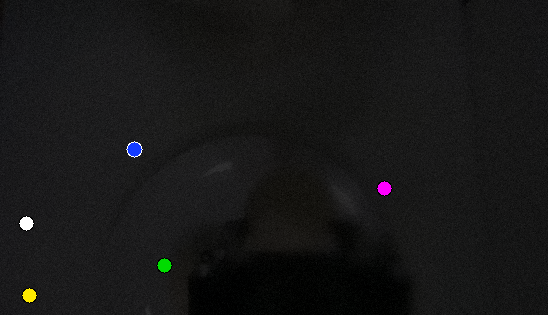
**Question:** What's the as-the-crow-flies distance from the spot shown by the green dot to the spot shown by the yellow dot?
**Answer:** 13.9 cm

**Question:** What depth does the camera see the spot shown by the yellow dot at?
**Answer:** 29.3 cm

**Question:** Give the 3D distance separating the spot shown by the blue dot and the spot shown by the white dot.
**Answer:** 13.5 cm

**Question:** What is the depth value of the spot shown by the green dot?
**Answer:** 30.9 cm

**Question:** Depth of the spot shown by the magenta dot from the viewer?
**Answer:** 36.0 cm

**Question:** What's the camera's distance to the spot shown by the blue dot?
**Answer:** 32.2 cm

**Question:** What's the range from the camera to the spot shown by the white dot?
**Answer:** 30.0 cm

